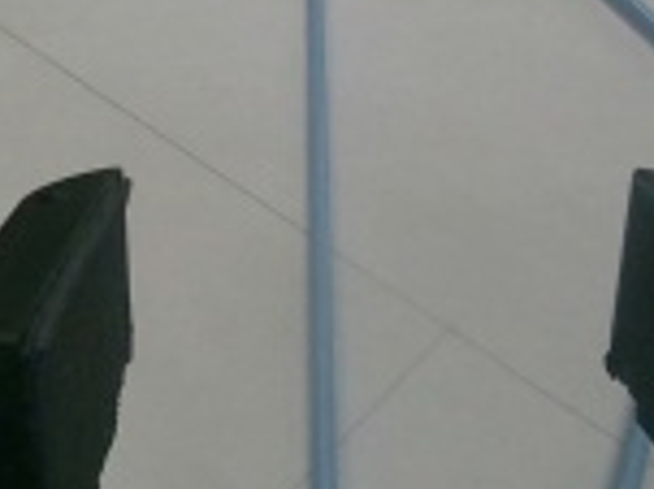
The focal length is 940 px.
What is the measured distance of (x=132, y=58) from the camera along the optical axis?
0.26m

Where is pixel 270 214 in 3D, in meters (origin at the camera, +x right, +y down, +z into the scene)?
(-0.013, -0.007, 0.224)

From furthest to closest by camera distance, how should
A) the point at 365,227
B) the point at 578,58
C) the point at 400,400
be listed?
the point at 578,58, the point at 365,227, the point at 400,400

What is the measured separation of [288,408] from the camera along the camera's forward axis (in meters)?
0.19

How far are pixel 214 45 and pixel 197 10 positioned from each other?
0.69 inches

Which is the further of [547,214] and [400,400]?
[547,214]

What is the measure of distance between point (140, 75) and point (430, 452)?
133 millimetres

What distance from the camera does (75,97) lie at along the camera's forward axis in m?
0.25

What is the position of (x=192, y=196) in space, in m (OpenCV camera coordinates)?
(-0.033, -0.012, 0.228)

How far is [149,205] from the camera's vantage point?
227mm

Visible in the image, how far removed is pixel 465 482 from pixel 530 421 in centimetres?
1.9

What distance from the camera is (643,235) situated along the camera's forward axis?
3.88 inches

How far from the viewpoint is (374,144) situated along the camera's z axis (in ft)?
0.78

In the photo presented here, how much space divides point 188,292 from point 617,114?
0.12m

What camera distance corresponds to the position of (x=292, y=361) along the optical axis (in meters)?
0.20

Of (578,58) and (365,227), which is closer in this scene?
(365,227)

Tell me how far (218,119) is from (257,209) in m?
0.03

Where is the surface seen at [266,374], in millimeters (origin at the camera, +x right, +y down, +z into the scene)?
(-13, 27, 197)

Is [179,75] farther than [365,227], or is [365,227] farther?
[179,75]

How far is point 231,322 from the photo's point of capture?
0.20 meters

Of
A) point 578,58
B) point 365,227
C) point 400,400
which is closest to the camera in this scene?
point 400,400

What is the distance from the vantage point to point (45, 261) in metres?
0.08

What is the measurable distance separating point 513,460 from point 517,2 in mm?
143
